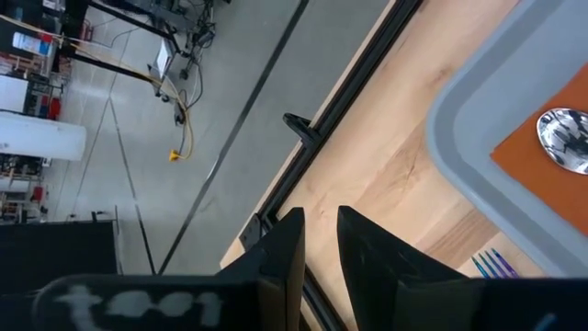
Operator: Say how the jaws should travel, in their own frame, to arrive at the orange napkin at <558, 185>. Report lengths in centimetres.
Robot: 19.9 centimetres to the right, 3.7 centimetres down, 12.1 centimetres forward
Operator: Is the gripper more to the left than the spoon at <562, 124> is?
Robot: yes
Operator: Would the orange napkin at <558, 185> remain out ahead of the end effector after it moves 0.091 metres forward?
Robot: yes
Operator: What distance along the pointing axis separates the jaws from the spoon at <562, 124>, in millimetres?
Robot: 121 millimetres
